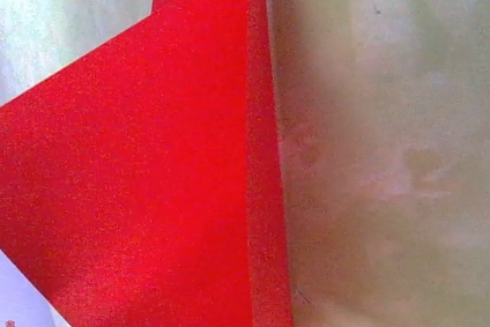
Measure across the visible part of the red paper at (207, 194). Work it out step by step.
Actual size ~ 7.6 cm
Edge pixels: (93, 52), (289, 297)
Size in pixels = sqrt((289 - 93)**2 + (297 - 52)**2) = 314 px
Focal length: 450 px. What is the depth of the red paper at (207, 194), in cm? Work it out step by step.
Depth = focal length * actual size / size in pixels = 450 * 7.6 / 314 = 10.9 cm
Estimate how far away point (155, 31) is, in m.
0.10
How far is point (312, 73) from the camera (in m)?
0.10
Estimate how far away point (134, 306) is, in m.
0.11
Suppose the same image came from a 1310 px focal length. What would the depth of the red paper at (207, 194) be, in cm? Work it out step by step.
Depth = focal length * actual size / size in pixels = 1310 * 7.6 / 314 = 31.7 cm
